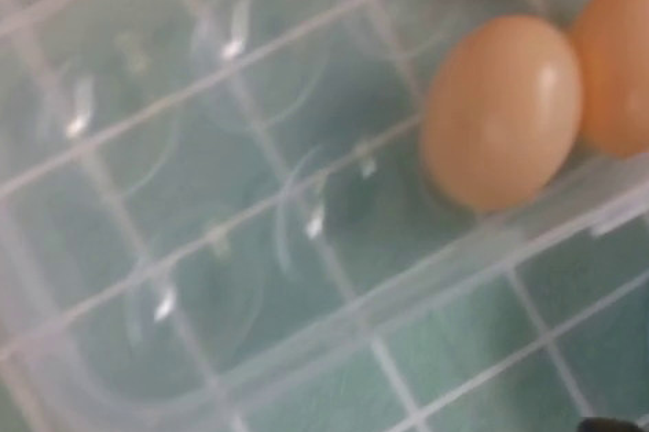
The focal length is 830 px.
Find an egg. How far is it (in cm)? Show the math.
Position in the image: (502, 110)
Edge pixels: (486, 210), (519, 16)
Apparent span = √((519 - 486)² + (210 - 16)²) = 197 px
Real span ≈ 5.5 cm
Distance from the camera = focal length · real span / apparent span = 830 · 5.5 / 197 = 23.2 cm
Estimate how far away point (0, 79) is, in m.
0.266
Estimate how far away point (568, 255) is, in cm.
28.0
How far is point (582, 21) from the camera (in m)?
0.254
